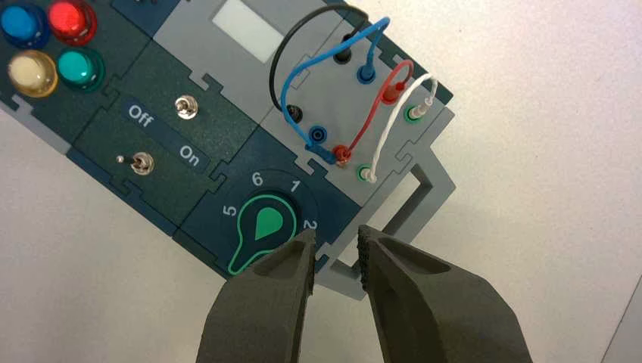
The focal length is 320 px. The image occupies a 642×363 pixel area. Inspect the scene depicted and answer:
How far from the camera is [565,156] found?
1.092ft

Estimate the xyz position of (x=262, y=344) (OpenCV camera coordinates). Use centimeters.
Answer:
(-1.2, 3.5, 6.9)

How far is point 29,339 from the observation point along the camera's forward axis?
13.47 inches

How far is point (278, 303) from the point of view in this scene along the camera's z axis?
0.073m

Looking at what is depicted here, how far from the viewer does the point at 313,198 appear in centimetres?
24.5

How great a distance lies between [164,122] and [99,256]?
0.634ft

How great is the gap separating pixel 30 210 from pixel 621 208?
0.616 meters

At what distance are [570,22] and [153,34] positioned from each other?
0.389 metres

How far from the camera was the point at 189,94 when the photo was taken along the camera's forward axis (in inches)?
9.29

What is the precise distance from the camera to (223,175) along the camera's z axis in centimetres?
24.2

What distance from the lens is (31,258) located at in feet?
1.085

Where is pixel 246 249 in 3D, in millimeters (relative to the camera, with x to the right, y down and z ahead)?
(-49, 47, 227)

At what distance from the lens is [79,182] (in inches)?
12.63

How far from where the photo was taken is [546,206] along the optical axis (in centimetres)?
33.8

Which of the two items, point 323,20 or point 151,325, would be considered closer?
point 323,20

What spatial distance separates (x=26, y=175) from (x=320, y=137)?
0.305 meters

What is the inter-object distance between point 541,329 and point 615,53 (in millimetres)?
300

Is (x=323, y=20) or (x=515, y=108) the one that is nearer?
(x=323, y=20)

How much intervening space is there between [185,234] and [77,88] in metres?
0.132

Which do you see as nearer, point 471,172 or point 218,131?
point 218,131

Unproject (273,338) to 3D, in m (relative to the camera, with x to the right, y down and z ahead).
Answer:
(-0.009, 0.033, 0.069)
